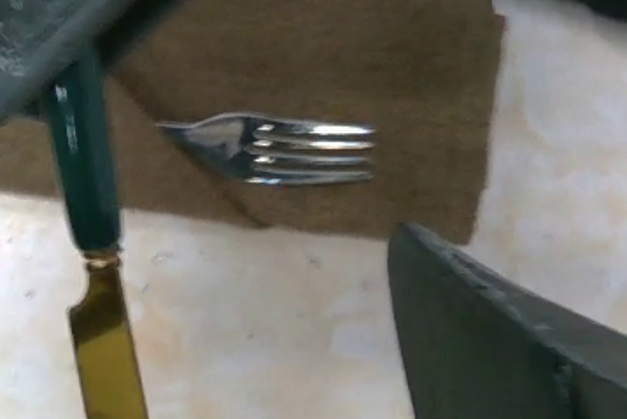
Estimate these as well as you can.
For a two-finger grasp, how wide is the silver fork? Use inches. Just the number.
0.9
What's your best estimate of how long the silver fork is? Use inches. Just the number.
2.7
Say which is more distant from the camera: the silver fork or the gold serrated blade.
silver fork
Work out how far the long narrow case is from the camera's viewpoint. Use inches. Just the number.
10.0
